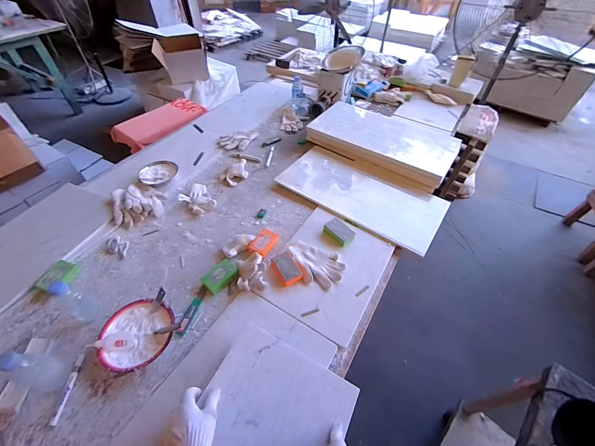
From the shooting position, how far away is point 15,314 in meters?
0.77

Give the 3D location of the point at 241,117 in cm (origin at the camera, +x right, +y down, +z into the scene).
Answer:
(-29.2, -55.4, 145.5)

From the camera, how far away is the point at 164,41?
2.23 metres

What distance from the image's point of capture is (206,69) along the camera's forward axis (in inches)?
94.19

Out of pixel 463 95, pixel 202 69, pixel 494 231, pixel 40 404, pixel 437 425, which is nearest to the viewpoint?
pixel 40 404

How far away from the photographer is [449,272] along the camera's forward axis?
179.5cm

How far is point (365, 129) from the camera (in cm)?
135.9

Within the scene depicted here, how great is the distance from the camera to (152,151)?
1.28 meters

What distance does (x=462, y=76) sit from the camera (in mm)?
1644

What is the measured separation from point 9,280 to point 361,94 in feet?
5.74

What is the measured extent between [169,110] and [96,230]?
127.0cm

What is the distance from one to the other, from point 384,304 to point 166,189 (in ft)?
4.44

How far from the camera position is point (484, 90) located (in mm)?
2232

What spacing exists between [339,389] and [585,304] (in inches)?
68.32

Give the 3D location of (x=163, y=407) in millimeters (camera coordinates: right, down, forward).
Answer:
(-301, 417, 625)

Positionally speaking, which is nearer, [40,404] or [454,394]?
[40,404]

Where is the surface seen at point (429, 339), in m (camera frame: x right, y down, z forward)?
(0.741, 0.654, 1.560)

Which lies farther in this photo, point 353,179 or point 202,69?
point 202,69

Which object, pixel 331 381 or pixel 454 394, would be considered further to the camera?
pixel 454 394

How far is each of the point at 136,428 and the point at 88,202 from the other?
2.550 feet

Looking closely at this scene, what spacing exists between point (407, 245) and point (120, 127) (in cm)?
187.1

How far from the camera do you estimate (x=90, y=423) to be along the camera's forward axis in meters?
0.61

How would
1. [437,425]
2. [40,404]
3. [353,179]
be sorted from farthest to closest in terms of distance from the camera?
[437,425], [353,179], [40,404]
